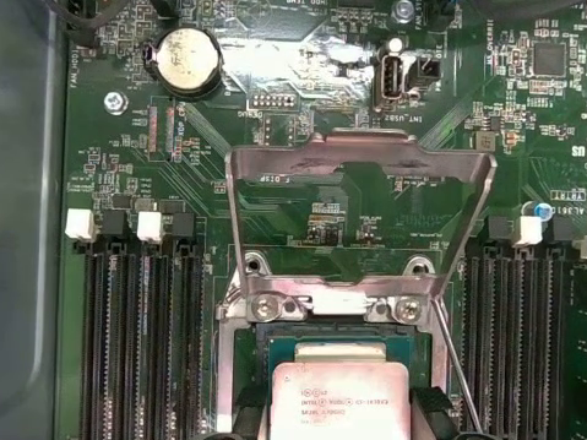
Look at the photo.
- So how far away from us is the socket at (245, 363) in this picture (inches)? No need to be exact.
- Maybe 6 inches.
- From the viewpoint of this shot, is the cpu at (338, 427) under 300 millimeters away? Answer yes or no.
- Yes
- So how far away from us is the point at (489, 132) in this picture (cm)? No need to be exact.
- The depth is 16 centimeters.
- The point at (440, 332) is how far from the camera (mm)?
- About 161 millimeters.
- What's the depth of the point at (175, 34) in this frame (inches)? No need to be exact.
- Estimated at 6 inches.
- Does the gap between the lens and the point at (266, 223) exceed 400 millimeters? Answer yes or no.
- No
